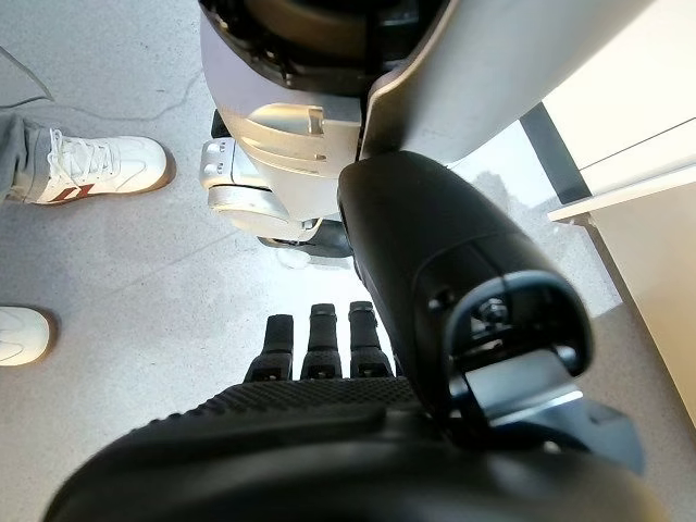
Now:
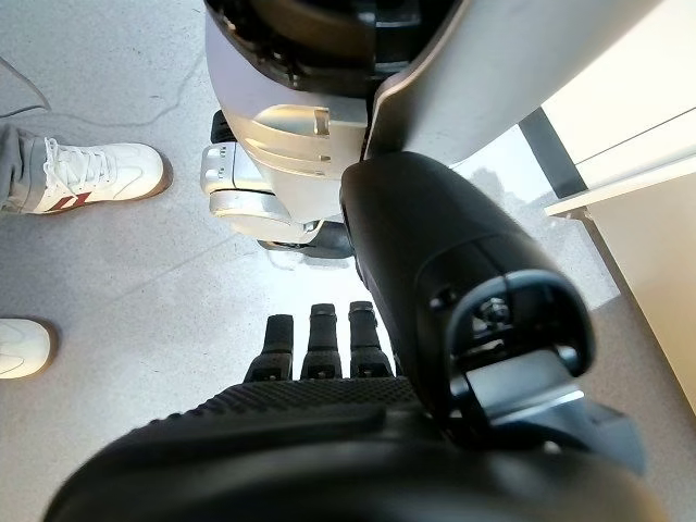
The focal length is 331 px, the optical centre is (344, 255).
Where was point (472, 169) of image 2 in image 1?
[475, 172]
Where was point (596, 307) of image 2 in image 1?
[597, 315]
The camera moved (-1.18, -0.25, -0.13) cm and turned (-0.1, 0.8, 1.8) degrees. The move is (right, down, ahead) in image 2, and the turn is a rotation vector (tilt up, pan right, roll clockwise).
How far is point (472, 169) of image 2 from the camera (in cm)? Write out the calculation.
Same point in image 1: (475, 172)
Lens distortion: small
Without the rotation = (475, 172) rotated by (0.1, -0.8, -1.8) degrees = (467, 168)
Parallax in x = 467 - 472 = -5 px, too small to triangulate
Estimated depth ≈ 83.1 cm
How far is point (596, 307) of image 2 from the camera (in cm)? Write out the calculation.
Same point in image 1: (597, 315)
Lens distortion: small
Without the rotation = (597, 315) rotated by (0.1, -0.8, -1.8) degrees = (591, 306)
Parallax in x = 591 - 596 = -5 px, too small to triangulate
Estimated depth ≈ 81.5 cm
